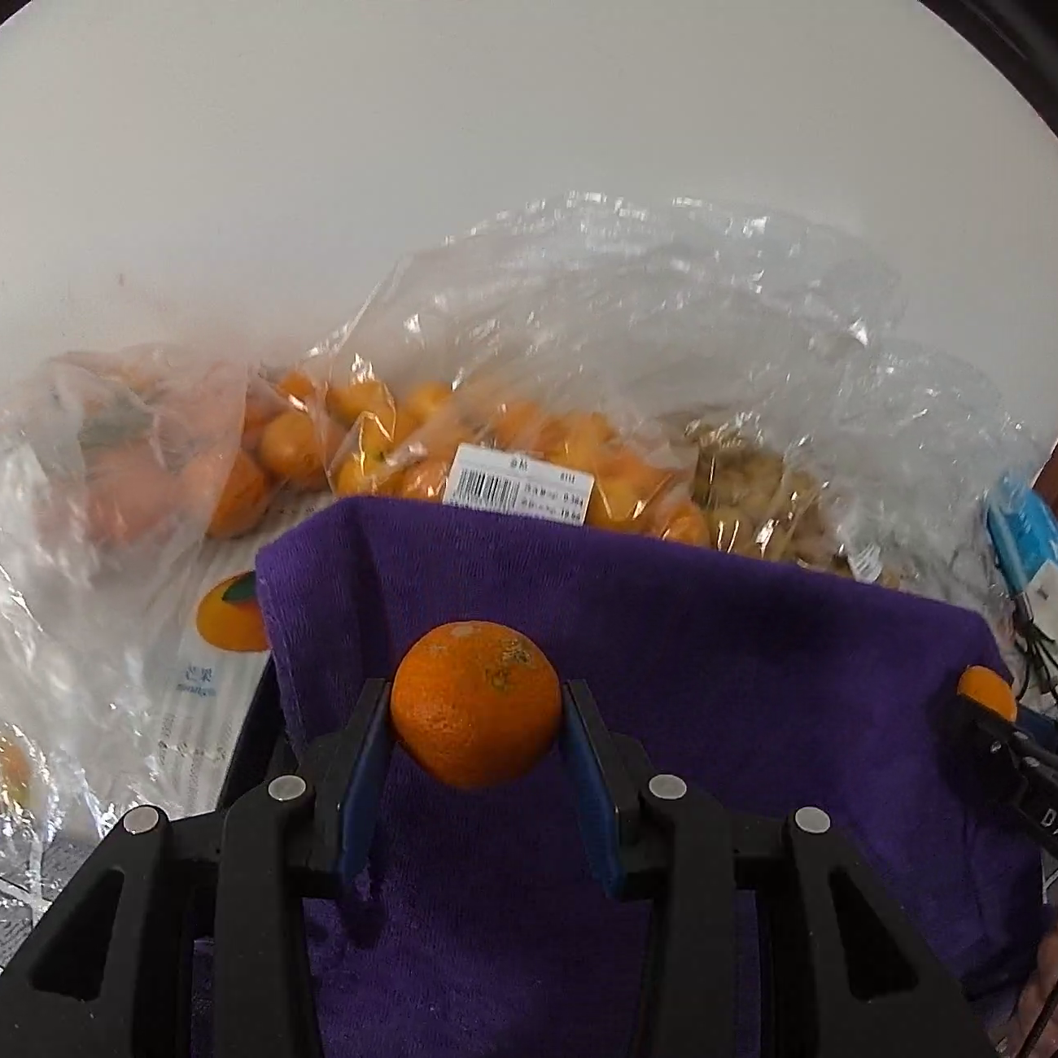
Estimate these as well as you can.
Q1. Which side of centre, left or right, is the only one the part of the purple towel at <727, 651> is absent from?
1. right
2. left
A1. 2

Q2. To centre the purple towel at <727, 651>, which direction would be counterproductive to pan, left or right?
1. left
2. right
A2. 1

